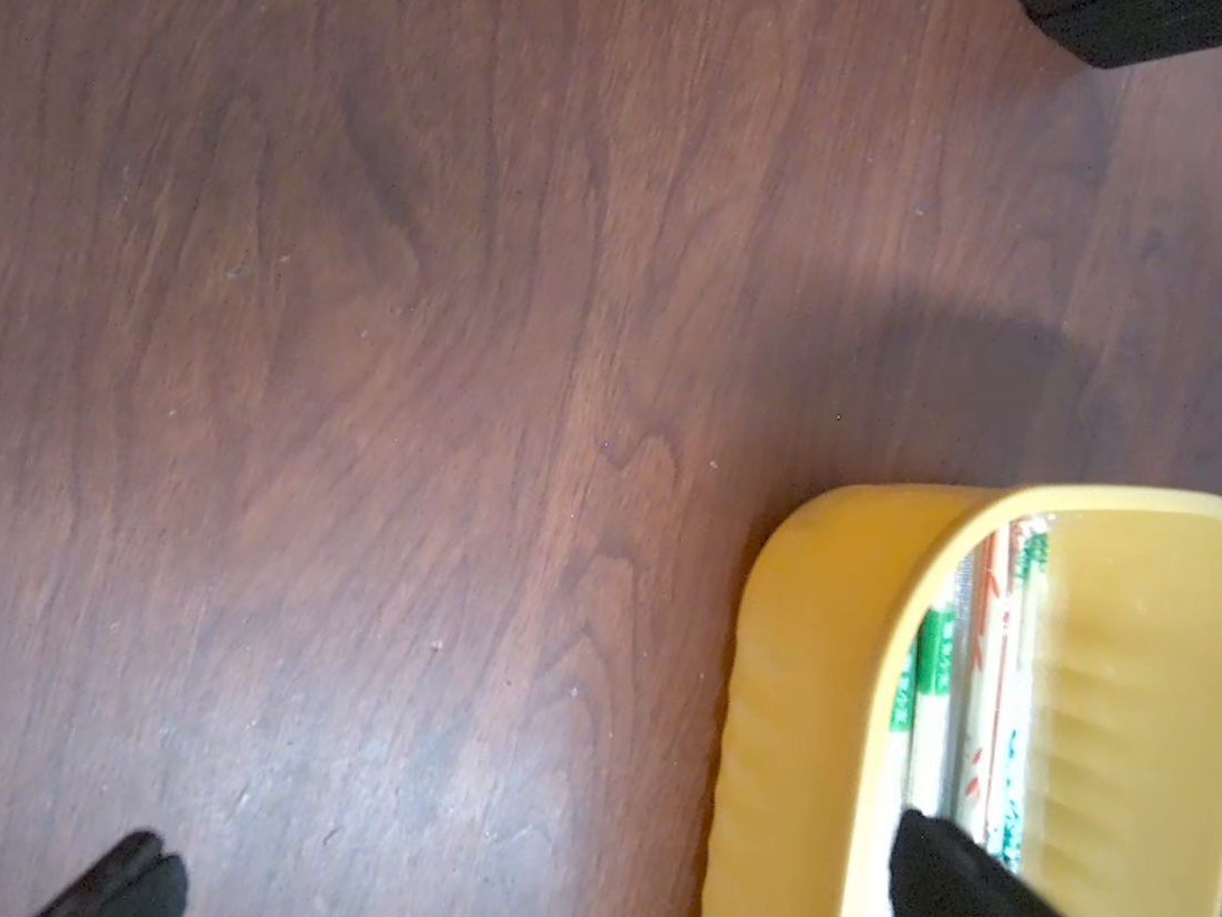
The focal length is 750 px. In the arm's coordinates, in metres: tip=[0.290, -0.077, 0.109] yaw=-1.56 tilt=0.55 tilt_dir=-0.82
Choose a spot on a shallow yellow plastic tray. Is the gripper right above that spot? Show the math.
Shallow yellow plastic tray: at (1155, 649)
Going straight down, the gripper lands at: (385, 591)
Offset right in the picture ≈ 0.245 m
Offset up in the picture ≈ -0.041 m
Picture right, in the arm's axes = (cos(yaw), sin(yaw)) = (cos(-1.56), sin(-1.56)) = (0.011, -1.000)
Picture up, in the arm's axes = (-sin(yaw), cos(yaw)) = (1.000, 0.011)
Move = offset right × picture right + offset up × picture up = 0.245 × (0.011, -1.000) + (-0.041) × (1.000, 0.011) = (-0.038, -0.245) m
Target = tip + move = (0.290, -0.077) + (-0.038, -0.245) = (0.252, -0.322) m
Distance to move = √((-0.038)² + (-0.245)²) = 0.248 m
Lined up (within 0.02 m)? 0.248 ≥ 0.02, so no
